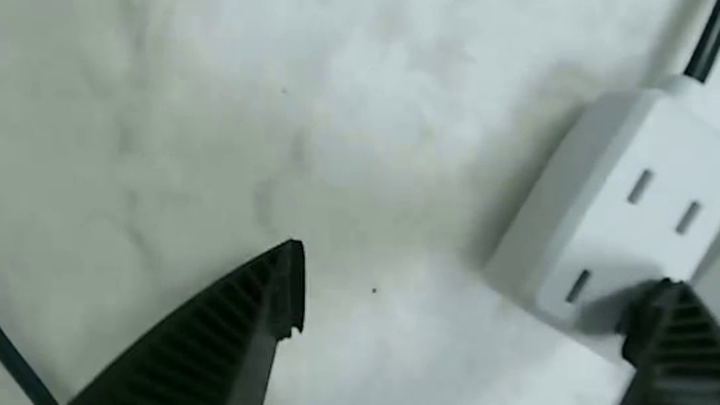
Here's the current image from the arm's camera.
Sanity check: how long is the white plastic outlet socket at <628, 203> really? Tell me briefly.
About 0.060m.
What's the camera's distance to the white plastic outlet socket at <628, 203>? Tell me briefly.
Maybe 0.116m.
